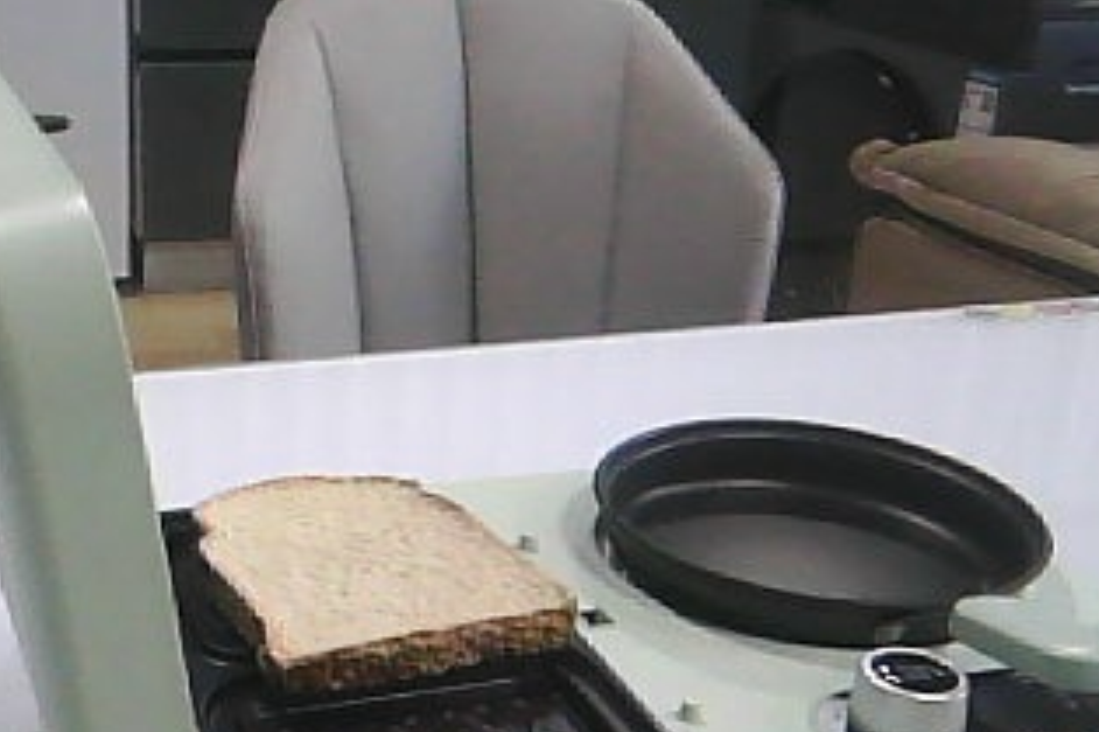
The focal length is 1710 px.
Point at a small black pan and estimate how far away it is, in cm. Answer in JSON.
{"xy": [778, 530], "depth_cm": 66.9}
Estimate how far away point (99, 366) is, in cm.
32.9
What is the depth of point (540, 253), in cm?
150.7
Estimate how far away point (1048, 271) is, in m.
1.762
